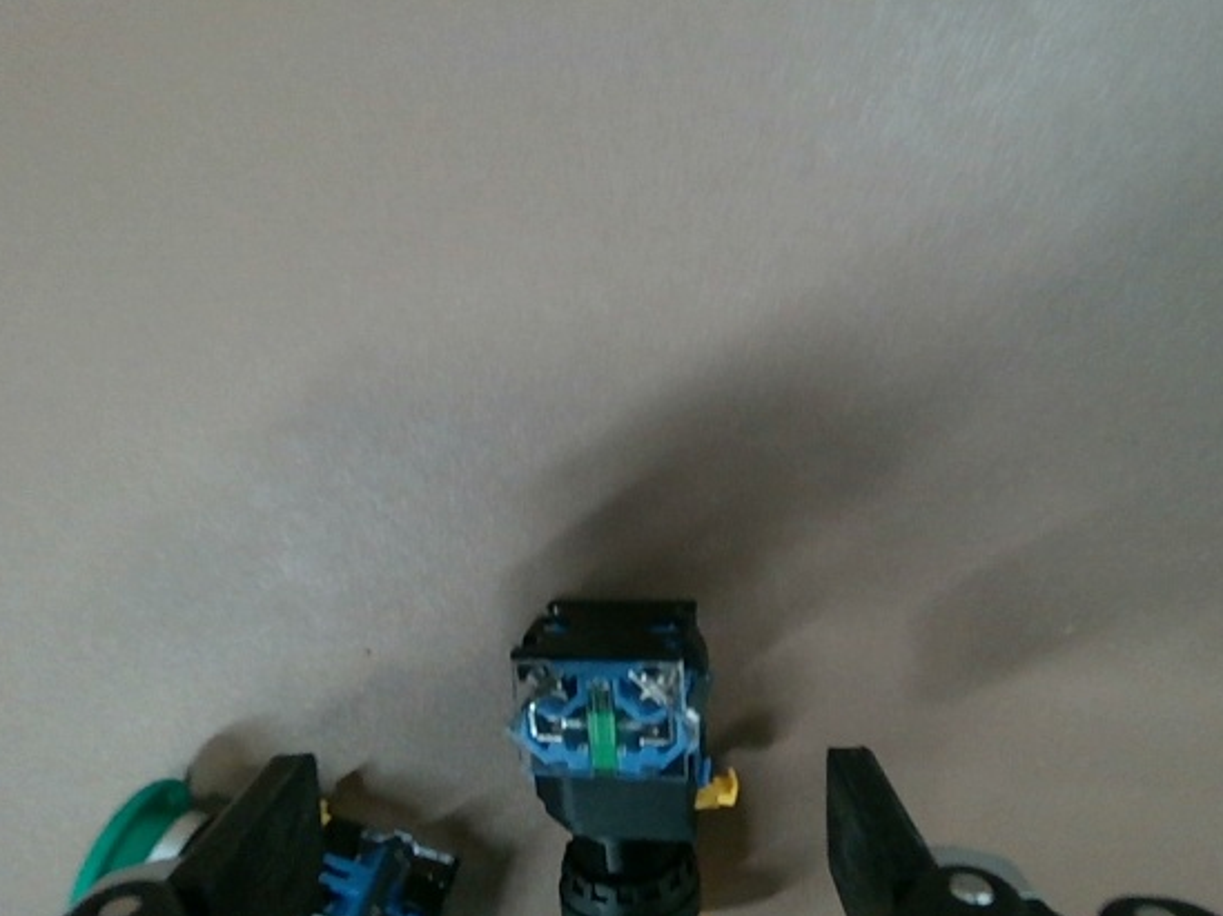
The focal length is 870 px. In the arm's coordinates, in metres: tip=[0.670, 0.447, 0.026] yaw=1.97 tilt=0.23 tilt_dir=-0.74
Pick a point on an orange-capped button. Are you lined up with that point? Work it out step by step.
Orange-capped button: pixel (607, 743)
Going straight down, the gripper lands at: (574, 765)
Offset right in the picture ≈ 0.008 m
Offset up in the picture ≈ 0.008 m
Picture right, in the arm's axes = (cos(yaw), sin(yaw)) = (cos(1.97), sin(1.97)) = (-0.389, 0.921)
Picture up, in the arm's axes = (-sin(yaw), cos(yaw)) = (-0.921, -0.389)
Move = offset right · picture right + offset up · picture up = 0.008 · (-0.389, 0.921) + 0.008 · (-0.921, -0.389) = (-0.010, 0.004) m
Target = tip + move = (0.670, 0.447) + (-0.010, 0.004) = (0.660, 0.451) m
Distance to move = √((-0.010)² + 0.004²) = 0.011 m
Lined up (within 0.02 m)? 0.011 < 0.02, so yes
